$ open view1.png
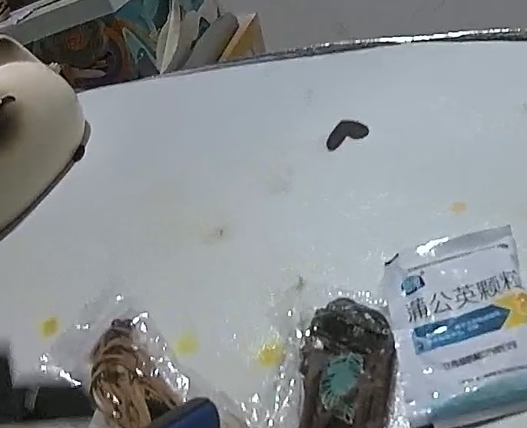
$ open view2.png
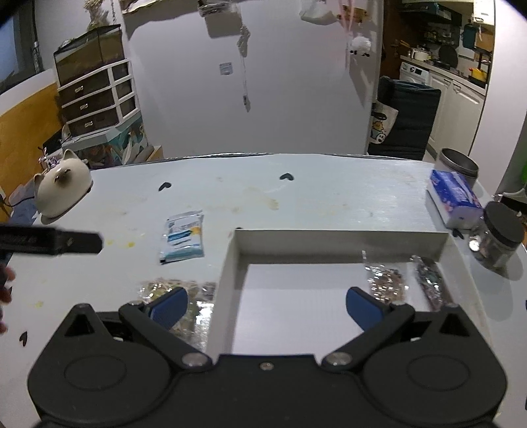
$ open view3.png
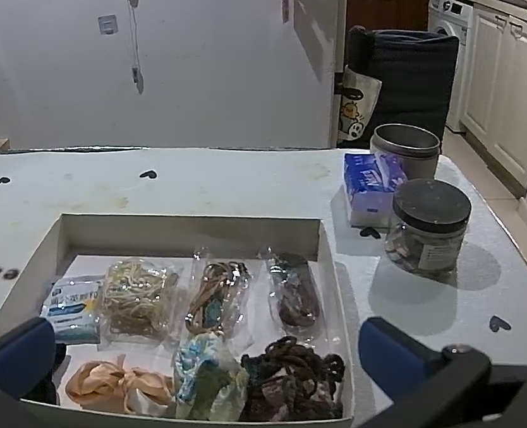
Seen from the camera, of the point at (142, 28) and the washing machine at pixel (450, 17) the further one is the washing machine at pixel (450, 17).
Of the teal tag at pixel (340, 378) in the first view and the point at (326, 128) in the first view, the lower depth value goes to the teal tag at pixel (340, 378) in the first view.
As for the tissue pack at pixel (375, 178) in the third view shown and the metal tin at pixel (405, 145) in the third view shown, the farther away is the metal tin.
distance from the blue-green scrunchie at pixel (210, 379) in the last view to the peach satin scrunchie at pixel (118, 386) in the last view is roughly 8.9 cm
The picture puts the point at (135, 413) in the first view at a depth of 26.6 cm.
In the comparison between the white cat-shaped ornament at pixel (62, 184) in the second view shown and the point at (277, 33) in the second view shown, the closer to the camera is the white cat-shaped ornament at pixel (62, 184) in the second view shown.
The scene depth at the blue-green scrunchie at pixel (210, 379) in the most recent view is 34.3 cm.
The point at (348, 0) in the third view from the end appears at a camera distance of 107.6 cm.
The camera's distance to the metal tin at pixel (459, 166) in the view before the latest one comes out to 40.3 cm.
